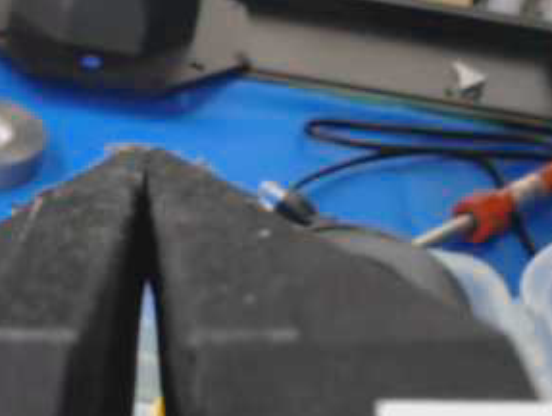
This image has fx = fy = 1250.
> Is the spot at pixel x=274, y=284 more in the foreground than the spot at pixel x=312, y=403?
Nope
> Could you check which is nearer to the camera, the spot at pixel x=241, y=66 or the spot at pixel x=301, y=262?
The spot at pixel x=301, y=262
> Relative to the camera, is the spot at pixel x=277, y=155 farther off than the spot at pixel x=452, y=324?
Yep
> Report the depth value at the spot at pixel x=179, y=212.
124 mm
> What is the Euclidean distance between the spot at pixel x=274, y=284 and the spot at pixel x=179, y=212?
24 mm
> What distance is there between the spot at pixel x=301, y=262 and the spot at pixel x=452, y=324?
18 mm
